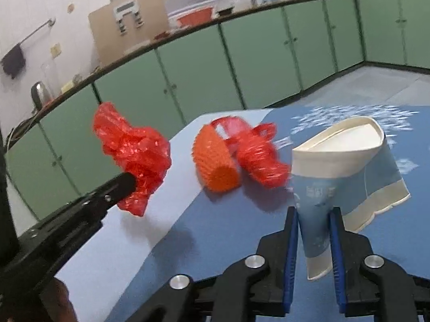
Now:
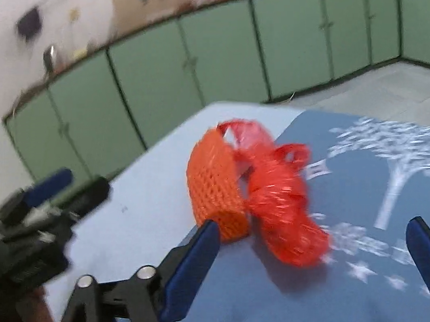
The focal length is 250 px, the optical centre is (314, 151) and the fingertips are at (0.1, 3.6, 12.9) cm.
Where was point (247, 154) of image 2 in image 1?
[234, 137]
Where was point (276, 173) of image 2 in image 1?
[254, 140]
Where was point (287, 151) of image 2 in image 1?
[261, 129]
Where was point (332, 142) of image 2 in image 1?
[294, 125]
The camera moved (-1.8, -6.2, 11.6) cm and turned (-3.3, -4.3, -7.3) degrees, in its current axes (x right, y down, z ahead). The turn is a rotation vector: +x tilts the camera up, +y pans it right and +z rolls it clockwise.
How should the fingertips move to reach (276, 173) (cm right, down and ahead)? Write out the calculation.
Match in image 1: (254, 140)
Lens distortion: small
Corrected for the turn = (254, 140) rotated by (3.3, 4.3, 7.3) degrees = (276, 120)
Parallax in y = 120 - 173 = -53 px
Pixels from centre = 120 - 151 = -31 px
Depth = (focal length * move down - pixels from centre * move ahead) / parallax = (250 * (-6.2) - (-31) * 11.6) / (-53) = (-1550 - (-359.6)) / (-53) = -1190.4 / (-53) = 22.5 cm
Right of the camera = (x - centre x) * depth / focal length = (276 - 314) * 22.5 / 250 = -3.4 cm
Down from the camera = (y - centre y) * depth / focal length = (173 - 151) * 22.5 / 250 = 2.0 cm
Offset = (right, down, depth) - fingertips = (-3.4, 2.0, 22.5) - (0.1, 3.6, 12.9) = (-3.5, -1.6, 9.6) cm
Between the fingers? no
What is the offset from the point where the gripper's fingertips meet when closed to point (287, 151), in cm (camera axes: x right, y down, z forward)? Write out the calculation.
Match in image 1: (261, 129)
Lens distortion: small
Corrected for the turn = (261, 129) rotated by (3.3, 4.3, 7.3) degrees = (284, 109)
Parallax in y = 109 - 151 = -42 px
Pixels from centre = 109 - 151 = -42 px
Depth = (focal length * move down - pixels from centre * move ahead) / parallax = (250 * (-6.2) - (-42) * 11.6) / (-42) = (-1550 - (-487.2)) / (-42) = -1062.8 / (-42) = 25.3 cm
Right of the camera = (x - centre x) * depth / focal length = (287 - 314) * 25.3 / 250 = -2.7 cm
Down from the camera = (y - centre y) * depth / focal length = (151 - 151) * 25.3 / 250 = 0.0 cm
Offset = (right, down, depth) - fingertips = (-2.7, 0.0, 25.3) - (0.1, 3.6, 12.9) = (-2.8, -3.6, 12.4) cm
Between the fingers? no
